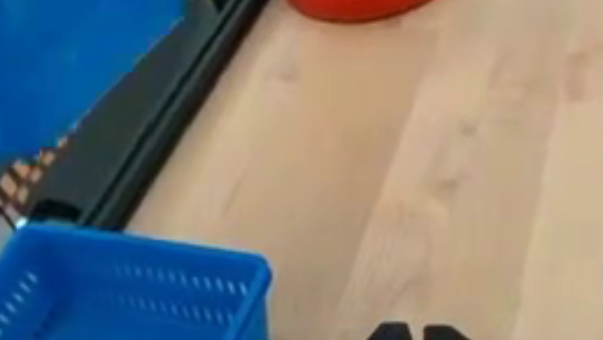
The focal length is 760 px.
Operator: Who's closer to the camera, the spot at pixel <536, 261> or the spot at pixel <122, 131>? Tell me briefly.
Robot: Pretty sure it's the spot at pixel <536, 261>.
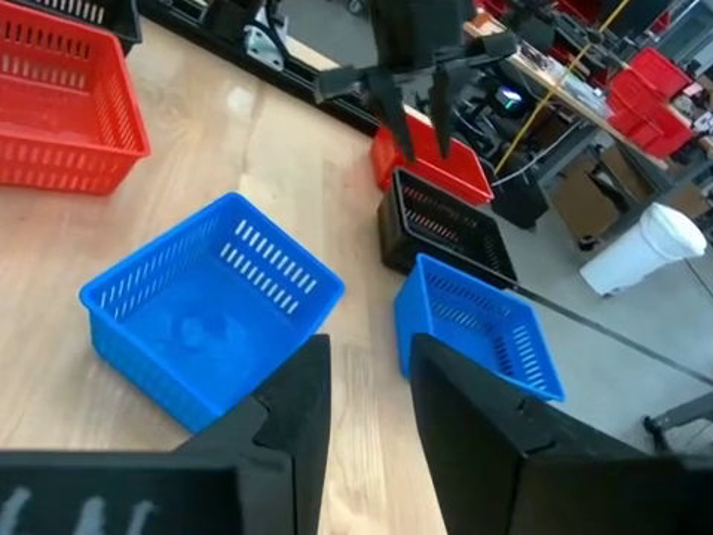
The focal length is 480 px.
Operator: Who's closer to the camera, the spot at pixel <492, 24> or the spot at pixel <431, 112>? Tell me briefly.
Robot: Pretty sure it's the spot at pixel <431, 112>.
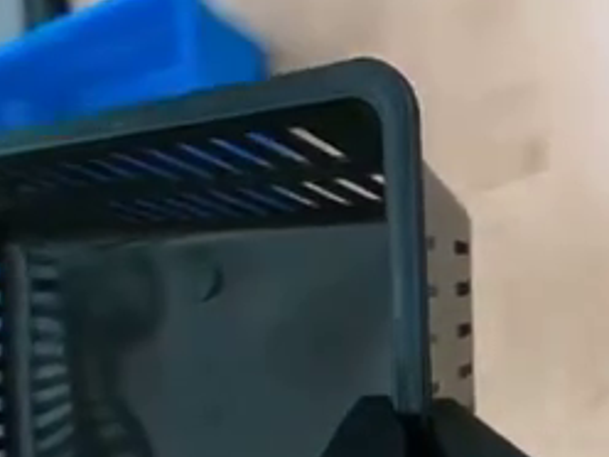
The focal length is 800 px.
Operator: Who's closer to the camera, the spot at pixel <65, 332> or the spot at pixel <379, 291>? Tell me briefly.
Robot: Pretty sure it's the spot at pixel <379, 291>.
